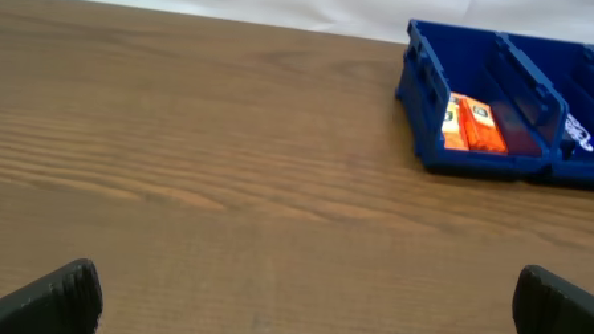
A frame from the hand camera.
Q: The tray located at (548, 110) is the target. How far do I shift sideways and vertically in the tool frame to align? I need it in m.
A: right by 0.191 and down by 0.068
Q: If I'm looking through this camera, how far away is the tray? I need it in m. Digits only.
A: 0.355
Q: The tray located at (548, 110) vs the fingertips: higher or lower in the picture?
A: higher
